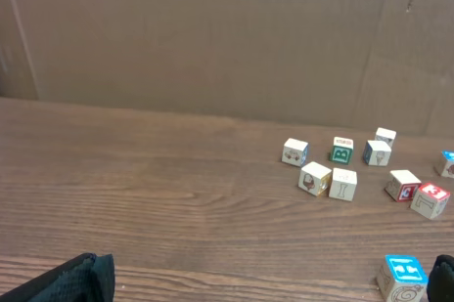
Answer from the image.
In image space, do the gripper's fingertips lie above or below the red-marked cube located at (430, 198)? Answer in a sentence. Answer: The gripper's fingertips appear below the red-marked cube located at (430, 198) in the picture.
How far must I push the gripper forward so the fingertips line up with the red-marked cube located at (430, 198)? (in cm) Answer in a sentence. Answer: The along-axis distance from the fingertips to the red-marked cube located at (430, 198) works out to 26.2 cm.
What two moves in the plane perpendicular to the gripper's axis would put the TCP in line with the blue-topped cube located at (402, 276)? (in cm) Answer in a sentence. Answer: The horizontal and vertical correction to target the blue-topped cube located at (402, 276) is 12.7 cm right and 14.3 cm down.
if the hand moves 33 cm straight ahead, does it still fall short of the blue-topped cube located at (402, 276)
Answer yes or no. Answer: No.
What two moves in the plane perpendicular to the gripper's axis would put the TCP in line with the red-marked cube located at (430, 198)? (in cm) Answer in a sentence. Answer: To line the gripper up with the red-marked cube located at (430, 198) in its own frame, it should move 21.2 cm right and 14.4 cm down.
